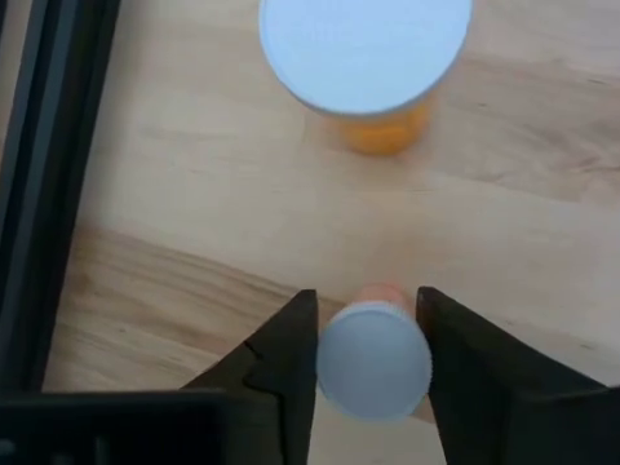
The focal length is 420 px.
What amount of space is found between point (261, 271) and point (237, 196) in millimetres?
32

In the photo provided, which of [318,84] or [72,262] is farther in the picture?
[72,262]

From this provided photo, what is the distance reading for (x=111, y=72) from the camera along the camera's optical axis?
18.2 cm

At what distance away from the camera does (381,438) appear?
0.156 metres

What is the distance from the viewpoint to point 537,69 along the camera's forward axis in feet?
0.474

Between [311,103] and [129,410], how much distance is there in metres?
0.072

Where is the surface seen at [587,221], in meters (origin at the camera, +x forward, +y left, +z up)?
(0.141, -0.096, 0.004)

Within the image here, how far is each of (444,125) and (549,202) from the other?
0.046 meters

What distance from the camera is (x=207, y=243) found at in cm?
17.2

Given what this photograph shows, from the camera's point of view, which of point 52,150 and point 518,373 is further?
point 52,150

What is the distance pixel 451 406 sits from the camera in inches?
3.06

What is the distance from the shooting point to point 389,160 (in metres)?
0.156

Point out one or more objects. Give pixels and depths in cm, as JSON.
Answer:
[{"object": "small white-capped bottle", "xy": [373, 362], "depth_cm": 8.7}]

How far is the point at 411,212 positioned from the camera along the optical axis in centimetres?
15.4

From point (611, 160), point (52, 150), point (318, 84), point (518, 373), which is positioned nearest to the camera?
point (518, 373)

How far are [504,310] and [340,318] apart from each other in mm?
86

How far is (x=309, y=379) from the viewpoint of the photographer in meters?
0.085

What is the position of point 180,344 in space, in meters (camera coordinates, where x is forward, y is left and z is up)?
(0.175, 0.054, -0.046)
